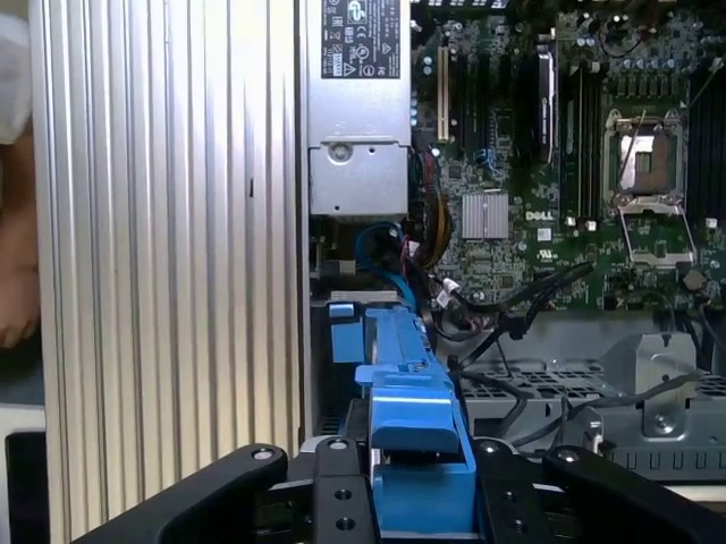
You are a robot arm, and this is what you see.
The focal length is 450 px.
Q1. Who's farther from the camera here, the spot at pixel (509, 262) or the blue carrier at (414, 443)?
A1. The spot at pixel (509, 262)

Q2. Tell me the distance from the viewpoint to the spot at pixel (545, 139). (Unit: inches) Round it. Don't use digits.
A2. Fourteen inches

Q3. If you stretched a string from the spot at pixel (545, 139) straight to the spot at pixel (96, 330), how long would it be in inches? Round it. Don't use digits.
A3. Eighteen inches

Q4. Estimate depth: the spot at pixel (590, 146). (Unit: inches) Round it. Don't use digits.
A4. Sixteen inches

